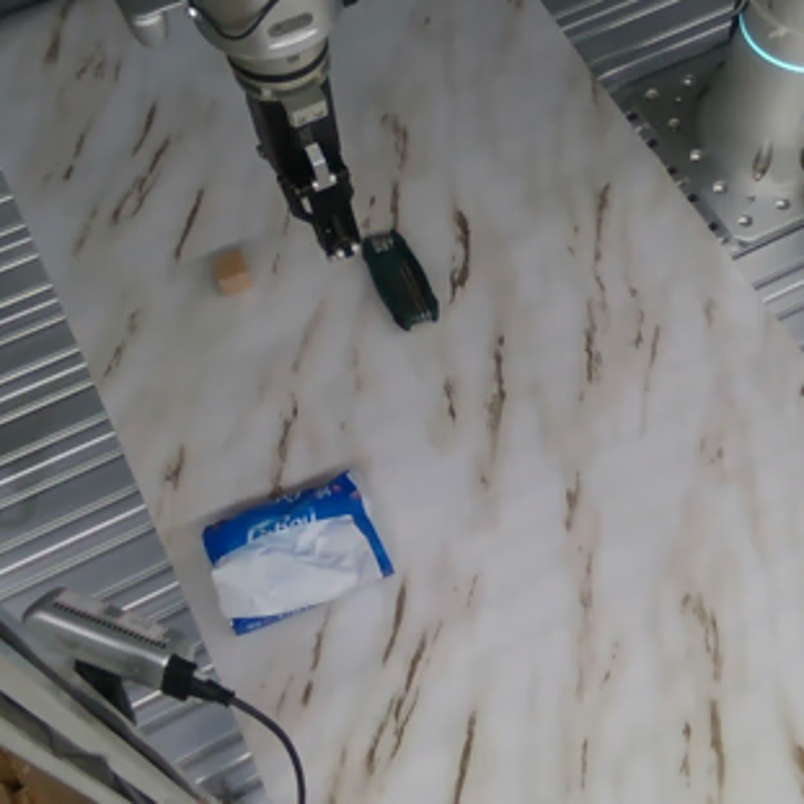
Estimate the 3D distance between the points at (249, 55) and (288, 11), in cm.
4.4
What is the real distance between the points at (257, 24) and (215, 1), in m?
0.03
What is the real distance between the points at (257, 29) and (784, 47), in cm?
53.6
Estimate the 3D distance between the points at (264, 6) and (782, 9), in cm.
51.5
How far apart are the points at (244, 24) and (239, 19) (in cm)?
0.5
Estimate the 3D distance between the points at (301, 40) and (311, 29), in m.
0.009
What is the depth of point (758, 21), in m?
1.08
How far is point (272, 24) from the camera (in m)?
0.73
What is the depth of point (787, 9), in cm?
103.9
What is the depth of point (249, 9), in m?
0.71
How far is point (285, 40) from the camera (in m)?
0.74
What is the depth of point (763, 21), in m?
1.07
